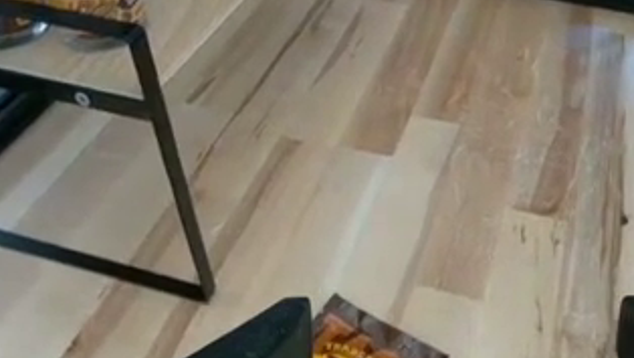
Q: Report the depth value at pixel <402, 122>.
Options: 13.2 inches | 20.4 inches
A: 20.4 inches
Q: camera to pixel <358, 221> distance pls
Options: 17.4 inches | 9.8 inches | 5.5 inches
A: 17.4 inches
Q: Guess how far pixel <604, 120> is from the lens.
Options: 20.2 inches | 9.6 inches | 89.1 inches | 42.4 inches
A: 20.2 inches
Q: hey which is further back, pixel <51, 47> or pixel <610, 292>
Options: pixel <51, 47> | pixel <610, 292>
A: pixel <610, 292>
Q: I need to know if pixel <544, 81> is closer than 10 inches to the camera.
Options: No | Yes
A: No
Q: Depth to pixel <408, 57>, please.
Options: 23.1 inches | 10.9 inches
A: 23.1 inches
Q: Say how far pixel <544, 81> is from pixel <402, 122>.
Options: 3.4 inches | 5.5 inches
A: 5.5 inches
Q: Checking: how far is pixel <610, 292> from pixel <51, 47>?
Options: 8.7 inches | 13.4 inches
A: 13.4 inches
